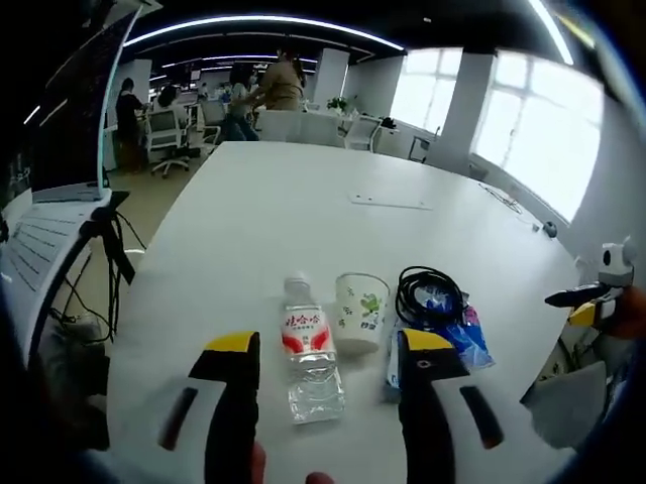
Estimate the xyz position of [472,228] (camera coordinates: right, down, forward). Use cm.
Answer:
(47.7, -4.1, 59.3)

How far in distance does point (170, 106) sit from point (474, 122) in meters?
3.876

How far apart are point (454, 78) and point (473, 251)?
363.0 cm

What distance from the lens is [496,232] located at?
62.5 cm

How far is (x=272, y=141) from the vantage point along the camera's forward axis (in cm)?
101.7

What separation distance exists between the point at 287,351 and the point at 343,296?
0.086m

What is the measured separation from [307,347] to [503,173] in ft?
9.669

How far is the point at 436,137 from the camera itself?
2863 mm

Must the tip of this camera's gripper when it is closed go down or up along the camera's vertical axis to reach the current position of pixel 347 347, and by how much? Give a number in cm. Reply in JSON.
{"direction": "down", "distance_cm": 6.6}

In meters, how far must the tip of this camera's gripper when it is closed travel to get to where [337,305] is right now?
0.107

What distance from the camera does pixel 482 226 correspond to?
2.078ft

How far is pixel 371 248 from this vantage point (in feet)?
1.311

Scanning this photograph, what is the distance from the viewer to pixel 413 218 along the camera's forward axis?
542 millimetres

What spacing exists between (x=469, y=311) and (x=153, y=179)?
3.185 m

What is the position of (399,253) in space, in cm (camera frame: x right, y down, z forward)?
(13.7, 2.5, 40.3)

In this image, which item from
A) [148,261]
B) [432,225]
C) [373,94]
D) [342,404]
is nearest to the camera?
[342,404]

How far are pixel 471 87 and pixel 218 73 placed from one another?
5.561 metres

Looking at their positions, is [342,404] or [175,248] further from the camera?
[175,248]

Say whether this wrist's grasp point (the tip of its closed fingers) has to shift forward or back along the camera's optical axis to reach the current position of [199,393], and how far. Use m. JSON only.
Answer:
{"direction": "back", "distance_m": 0.074}

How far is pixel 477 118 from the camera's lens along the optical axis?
2.028 meters

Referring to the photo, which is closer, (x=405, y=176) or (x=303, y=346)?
(x=303, y=346)

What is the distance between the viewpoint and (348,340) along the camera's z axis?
19.8cm

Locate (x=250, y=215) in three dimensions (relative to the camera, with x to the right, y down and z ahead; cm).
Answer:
(-16.0, -5.2, 41.3)

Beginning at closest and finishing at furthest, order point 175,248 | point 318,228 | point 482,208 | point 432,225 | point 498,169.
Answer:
point 175,248 < point 318,228 < point 432,225 < point 482,208 < point 498,169

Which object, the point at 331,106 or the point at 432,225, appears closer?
the point at 432,225

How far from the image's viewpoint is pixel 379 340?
20.2cm

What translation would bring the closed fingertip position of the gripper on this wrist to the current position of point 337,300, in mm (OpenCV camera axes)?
(12, 17, 108)
